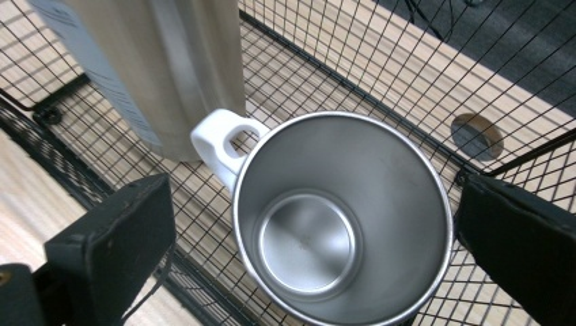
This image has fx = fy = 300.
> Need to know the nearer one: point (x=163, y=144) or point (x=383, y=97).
point (x=163, y=144)
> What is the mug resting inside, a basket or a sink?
Basket
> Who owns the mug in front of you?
Can't tell from the photo.
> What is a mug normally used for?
Holding drinks
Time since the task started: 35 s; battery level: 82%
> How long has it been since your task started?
35 seconds
